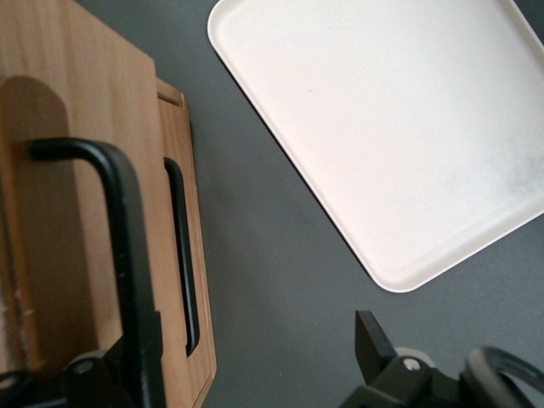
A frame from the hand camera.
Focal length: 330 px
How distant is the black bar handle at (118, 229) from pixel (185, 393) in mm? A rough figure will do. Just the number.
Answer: 194
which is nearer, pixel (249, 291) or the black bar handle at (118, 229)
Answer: black bar handle at (118, 229)
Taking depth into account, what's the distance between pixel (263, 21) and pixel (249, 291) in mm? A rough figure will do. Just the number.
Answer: 309
